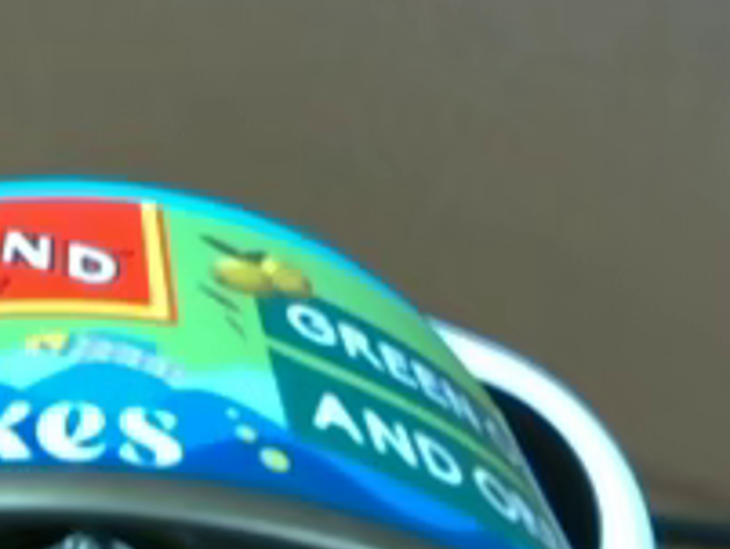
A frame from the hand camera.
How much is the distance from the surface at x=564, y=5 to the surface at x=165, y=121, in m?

Best guess: 0.08 metres.

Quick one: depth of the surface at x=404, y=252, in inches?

About 10 inches.

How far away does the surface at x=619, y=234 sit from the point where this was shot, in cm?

Approximately 24 centimetres.

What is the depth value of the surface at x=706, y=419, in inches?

Close to 10 inches.

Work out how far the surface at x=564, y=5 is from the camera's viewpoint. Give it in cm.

Roughly 21 centimetres.

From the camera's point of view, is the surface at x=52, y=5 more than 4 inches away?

Yes.

